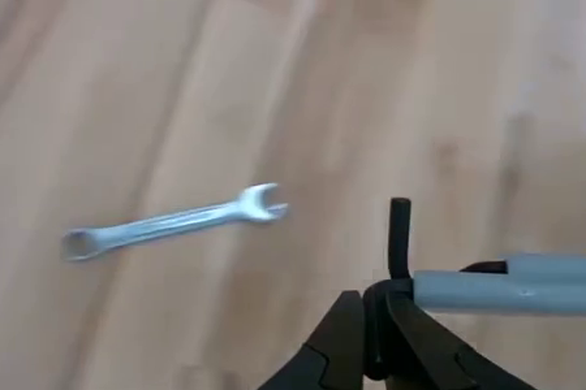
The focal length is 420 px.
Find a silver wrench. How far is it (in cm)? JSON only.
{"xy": [89, 241], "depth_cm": 20.9}
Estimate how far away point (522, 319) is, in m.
0.323
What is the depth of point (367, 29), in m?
0.283
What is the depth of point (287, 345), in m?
0.247
